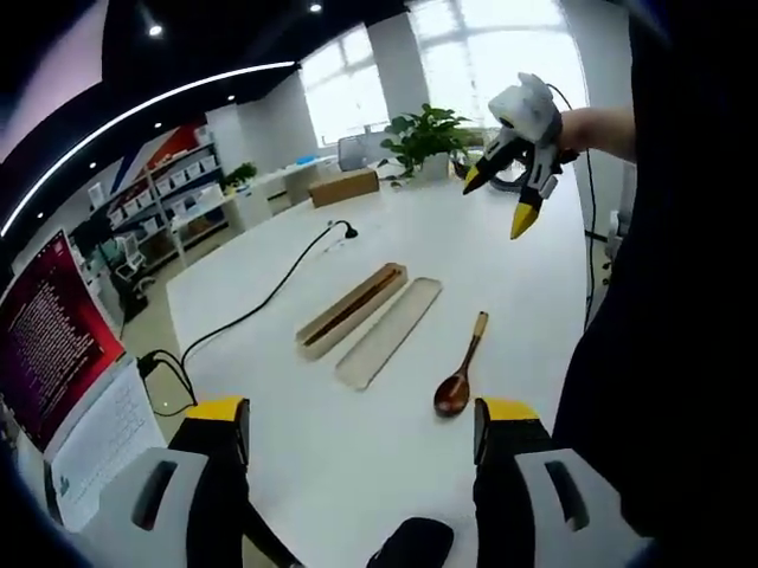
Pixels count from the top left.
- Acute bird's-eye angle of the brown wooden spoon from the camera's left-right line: 54°
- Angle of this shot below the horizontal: 35°
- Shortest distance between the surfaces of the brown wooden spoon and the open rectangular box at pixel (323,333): 15.1 centimetres
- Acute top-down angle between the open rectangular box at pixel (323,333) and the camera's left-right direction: 47°
